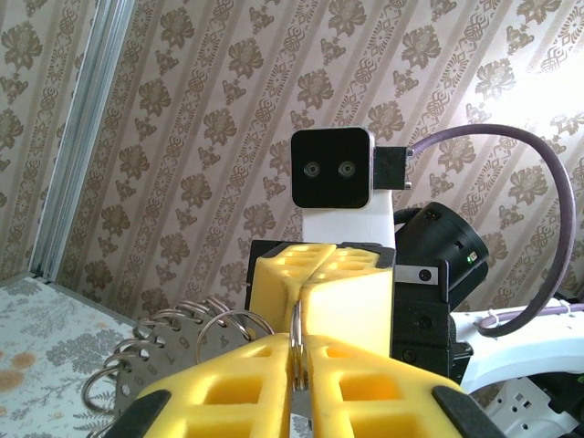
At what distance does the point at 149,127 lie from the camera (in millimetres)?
702

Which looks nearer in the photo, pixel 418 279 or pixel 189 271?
pixel 418 279

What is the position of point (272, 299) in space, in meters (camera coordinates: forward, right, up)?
(0.111, -0.007, -0.025)

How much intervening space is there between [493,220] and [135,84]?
28.79 inches

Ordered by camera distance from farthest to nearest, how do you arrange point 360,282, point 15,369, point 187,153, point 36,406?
point 187,153, point 15,369, point 36,406, point 360,282

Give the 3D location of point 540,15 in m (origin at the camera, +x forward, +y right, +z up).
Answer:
(0.583, 0.407, 0.337)

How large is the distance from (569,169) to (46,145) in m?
0.96

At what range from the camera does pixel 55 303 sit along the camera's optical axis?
67.9 cm

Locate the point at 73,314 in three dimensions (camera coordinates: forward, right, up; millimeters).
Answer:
(674, -424, -181)

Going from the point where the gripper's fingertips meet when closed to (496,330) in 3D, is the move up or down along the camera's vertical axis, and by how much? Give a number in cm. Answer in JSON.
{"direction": "down", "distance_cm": 6.0}

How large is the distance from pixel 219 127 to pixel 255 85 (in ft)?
0.35

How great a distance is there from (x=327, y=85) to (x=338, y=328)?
2.003 ft

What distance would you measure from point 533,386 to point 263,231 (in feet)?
1.60

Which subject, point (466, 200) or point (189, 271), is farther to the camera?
point (189, 271)

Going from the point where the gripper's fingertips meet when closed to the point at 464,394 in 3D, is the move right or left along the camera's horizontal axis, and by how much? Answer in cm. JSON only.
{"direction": "right", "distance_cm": 2.8}

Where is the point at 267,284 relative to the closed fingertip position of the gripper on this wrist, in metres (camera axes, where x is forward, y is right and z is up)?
(0.023, -0.011, 0.013)

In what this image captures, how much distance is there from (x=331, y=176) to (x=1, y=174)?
26.42 inches

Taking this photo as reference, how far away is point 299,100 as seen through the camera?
0.66 meters

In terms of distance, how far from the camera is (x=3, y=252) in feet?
2.22

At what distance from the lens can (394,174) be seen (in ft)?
0.60

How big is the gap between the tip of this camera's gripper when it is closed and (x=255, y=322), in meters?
0.02

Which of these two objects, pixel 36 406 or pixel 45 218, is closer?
pixel 36 406

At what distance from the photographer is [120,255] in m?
0.77

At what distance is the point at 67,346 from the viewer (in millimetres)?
599

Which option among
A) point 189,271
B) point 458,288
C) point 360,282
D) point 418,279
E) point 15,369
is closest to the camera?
point 360,282

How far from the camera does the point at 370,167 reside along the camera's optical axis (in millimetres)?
178

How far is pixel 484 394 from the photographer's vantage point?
701 millimetres
